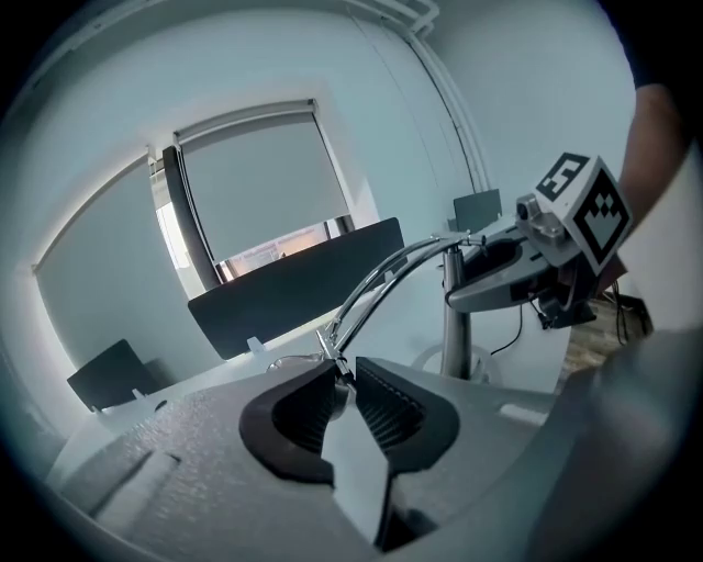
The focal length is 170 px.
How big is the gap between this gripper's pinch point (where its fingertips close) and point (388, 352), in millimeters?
278

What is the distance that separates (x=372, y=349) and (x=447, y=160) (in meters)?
1.266

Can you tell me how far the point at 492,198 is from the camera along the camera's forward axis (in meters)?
0.944

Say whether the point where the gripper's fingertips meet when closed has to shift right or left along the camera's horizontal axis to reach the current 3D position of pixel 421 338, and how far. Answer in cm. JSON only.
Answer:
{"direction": "right", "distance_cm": 15.7}

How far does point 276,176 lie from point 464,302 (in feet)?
2.835

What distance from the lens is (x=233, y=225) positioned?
62.7 cm

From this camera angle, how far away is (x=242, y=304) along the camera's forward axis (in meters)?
0.461

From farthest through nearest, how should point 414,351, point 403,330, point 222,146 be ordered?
point 222,146 → point 403,330 → point 414,351

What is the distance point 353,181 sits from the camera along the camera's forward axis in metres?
0.729

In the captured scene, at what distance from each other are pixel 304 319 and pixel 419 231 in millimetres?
709

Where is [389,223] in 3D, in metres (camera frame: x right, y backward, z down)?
(0.156, -0.627, -0.221)

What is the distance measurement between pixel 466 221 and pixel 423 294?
689 mm

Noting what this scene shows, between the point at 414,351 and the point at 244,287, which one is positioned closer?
the point at 414,351

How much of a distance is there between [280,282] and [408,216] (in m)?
0.667

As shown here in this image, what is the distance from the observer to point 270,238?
708 mm

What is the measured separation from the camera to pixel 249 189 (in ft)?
2.067

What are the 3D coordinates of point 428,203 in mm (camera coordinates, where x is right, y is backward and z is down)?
(448, -840, -429)

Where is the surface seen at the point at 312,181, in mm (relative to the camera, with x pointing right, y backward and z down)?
(-186, -747, -488)

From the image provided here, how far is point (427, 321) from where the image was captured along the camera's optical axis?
39.8 cm

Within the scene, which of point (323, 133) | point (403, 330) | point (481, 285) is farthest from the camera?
point (323, 133)

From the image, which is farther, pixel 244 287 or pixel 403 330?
pixel 244 287

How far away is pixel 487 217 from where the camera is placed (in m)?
0.947

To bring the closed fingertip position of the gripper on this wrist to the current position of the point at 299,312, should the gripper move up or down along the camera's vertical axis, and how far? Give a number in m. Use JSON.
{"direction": "down", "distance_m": 0.059}

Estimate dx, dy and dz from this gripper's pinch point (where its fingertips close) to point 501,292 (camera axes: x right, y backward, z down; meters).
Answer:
(0.120, -0.001, -0.042)

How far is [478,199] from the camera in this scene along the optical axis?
862mm

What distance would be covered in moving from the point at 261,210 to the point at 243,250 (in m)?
0.203

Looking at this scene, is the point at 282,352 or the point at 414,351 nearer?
the point at 414,351
